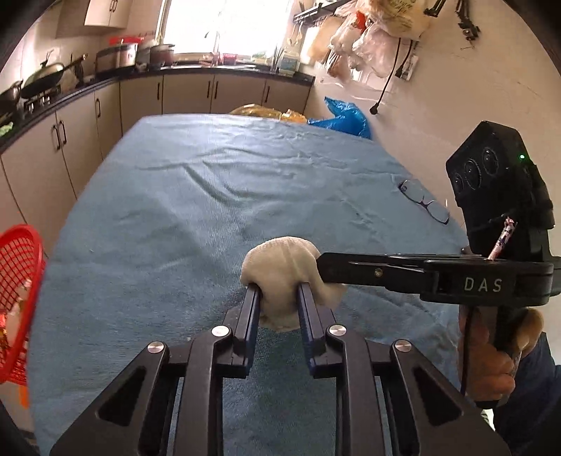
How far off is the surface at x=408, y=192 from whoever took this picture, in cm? 40.0 cm.
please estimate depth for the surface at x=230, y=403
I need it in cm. 10.2 cm.
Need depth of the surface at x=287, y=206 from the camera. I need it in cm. 26.0 cm.
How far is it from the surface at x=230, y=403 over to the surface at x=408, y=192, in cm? 47.3 cm.
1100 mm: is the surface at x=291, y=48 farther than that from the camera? Yep.
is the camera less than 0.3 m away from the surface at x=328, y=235 Yep.
